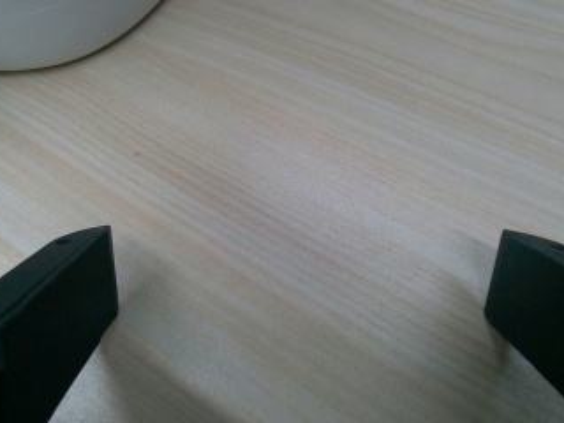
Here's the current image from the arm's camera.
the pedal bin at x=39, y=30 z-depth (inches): 4.6
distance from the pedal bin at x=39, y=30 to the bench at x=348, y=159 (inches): 4.2
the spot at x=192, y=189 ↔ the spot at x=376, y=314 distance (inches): 2.5
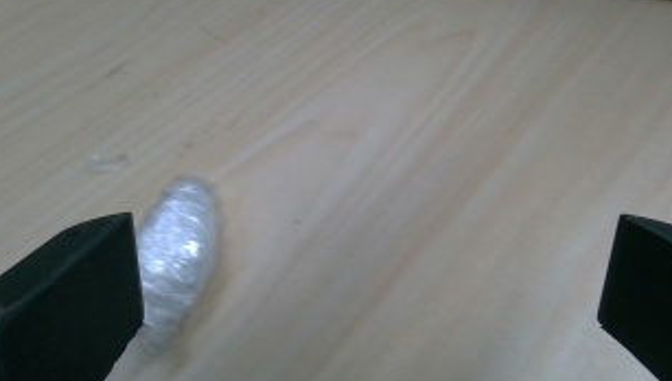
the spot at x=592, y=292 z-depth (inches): 6.1
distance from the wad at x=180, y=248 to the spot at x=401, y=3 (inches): 6.4
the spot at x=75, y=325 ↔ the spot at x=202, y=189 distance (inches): 3.9
